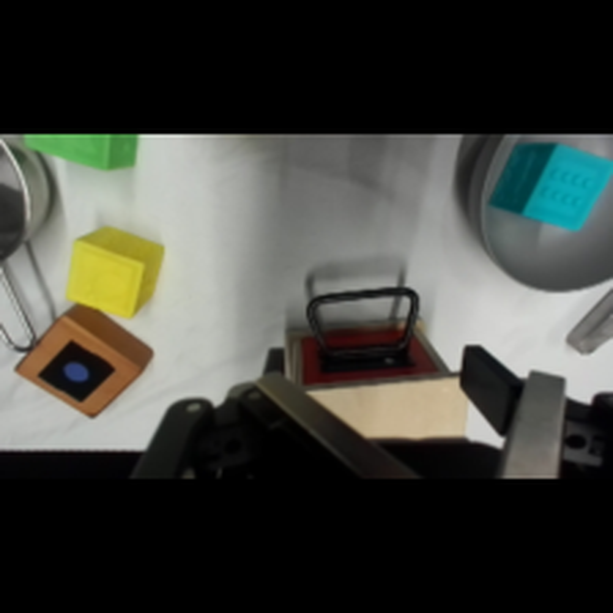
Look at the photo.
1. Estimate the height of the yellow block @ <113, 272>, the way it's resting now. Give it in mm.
52
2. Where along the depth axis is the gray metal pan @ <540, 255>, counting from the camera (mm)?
338
